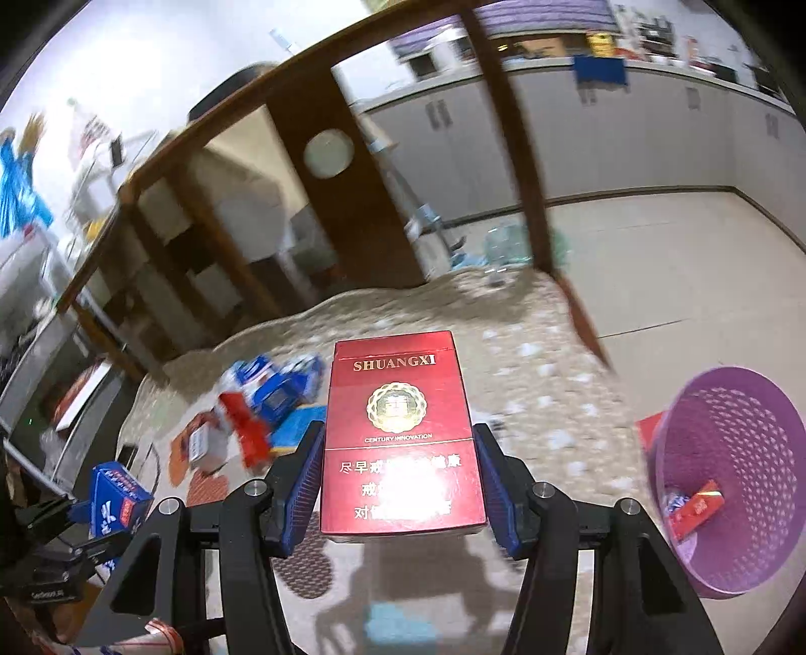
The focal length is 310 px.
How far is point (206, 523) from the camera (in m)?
0.06
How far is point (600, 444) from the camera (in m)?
0.17
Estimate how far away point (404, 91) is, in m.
1.02
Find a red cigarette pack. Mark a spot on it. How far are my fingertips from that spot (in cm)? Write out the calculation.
Where the fingertips would meet: at (399, 432), depth ≈ 12.9 cm
Red cigarette pack: at (401, 467), depth ≈ 9.8 cm
Ahead = object depth − fingertip depth = 9.8 − 12.9 = -3.1 cm
Right of the fingertips ≈ 0.1 cm
Down from the fingertips ≈ 0.3 cm
Distance = √(ahead² + right² + down²) = √((-3.1)² + 0.1² + 0.3²) = 3.1 cm
